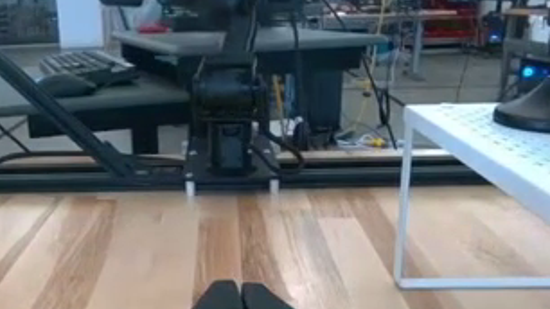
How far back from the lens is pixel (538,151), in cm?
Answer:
35.1 centimetres.
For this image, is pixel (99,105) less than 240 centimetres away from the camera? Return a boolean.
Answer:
True
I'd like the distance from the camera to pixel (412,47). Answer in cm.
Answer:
458.1 centimetres.
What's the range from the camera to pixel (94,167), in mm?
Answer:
772 millimetres.
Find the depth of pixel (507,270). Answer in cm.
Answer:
55.3 centimetres.
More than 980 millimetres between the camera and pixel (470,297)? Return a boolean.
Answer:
False
